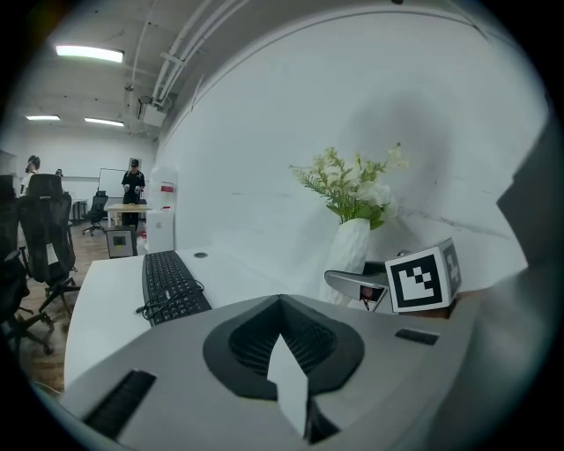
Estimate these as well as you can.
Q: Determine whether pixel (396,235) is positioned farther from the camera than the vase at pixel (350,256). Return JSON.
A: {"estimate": true}
